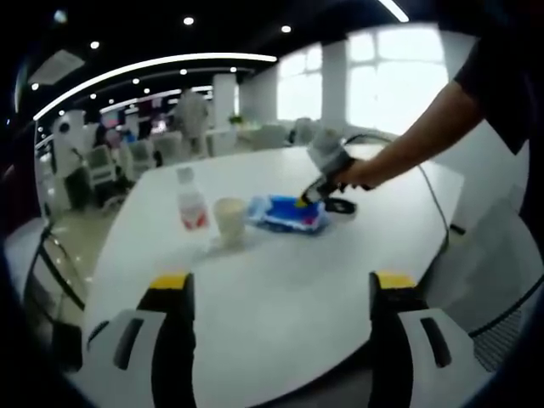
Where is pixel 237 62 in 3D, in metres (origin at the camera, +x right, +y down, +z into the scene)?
(-1.268, -4.277, 4.325)

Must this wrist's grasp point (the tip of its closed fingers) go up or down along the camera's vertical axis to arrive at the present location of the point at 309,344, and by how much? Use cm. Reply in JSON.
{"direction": "down", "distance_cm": 13.5}

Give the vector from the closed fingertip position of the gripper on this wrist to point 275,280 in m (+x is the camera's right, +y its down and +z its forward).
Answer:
(-0.002, 0.084, 0.156)

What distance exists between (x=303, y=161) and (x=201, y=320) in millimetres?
898

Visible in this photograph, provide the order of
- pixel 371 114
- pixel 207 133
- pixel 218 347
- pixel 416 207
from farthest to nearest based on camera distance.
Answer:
pixel 207 133, pixel 371 114, pixel 416 207, pixel 218 347

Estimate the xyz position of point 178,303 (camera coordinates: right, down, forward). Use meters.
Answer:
(-0.050, 0.052, 0.070)

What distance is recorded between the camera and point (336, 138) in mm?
292

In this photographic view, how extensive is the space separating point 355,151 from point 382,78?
70.88 inches

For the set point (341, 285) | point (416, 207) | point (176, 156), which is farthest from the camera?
point (176, 156)

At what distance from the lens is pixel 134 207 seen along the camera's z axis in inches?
19.19

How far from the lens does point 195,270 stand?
28.8 cm

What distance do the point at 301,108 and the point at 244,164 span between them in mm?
3499

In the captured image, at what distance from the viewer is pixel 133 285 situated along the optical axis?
0.746 ft

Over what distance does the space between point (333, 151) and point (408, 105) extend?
8.317ft

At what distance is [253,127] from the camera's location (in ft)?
10.917

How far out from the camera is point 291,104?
399.4 centimetres

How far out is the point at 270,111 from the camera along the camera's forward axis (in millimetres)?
4802

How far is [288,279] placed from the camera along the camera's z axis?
0.283 metres

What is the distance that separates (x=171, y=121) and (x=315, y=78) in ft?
9.648

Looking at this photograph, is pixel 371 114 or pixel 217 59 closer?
pixel 371 114

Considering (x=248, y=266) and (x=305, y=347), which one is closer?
(x=305, y=347)

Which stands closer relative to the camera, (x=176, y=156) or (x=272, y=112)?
(x=176, y=156)

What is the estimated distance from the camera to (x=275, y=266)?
31.0 cm

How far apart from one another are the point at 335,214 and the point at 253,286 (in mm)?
301

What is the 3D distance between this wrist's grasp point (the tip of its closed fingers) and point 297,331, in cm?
14.7

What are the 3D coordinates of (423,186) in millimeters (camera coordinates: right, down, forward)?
(735, -68, 695)

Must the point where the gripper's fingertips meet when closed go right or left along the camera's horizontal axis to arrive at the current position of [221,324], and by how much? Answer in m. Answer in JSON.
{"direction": "left", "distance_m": 0.077}
